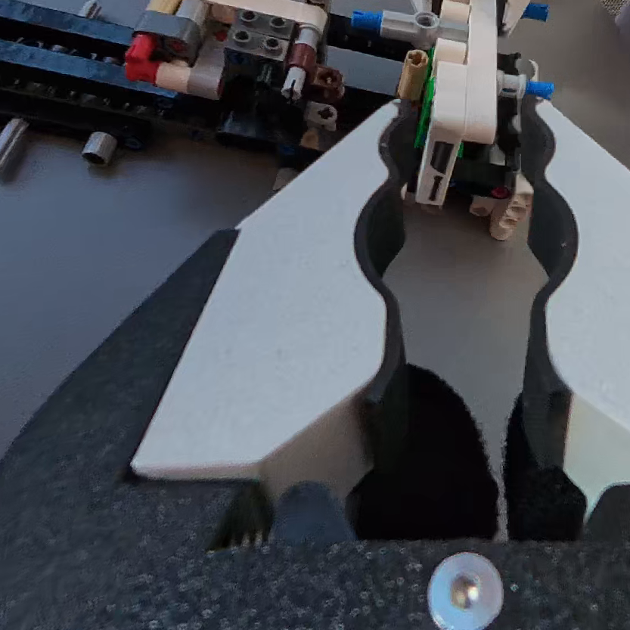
the spot at pixel (478, 151) distance to camera - 17 centimetres.
the spot at pixel (328, 90) distance to camera - 17 centimetres.
the spot at pixel (309, 122) distance to camera - 19 centimetres.
the spot at pixel (174, 38) distance to camera - 16 centimetres.
the spot at pixel (179, 20) distance to camera - 16 centimetres.
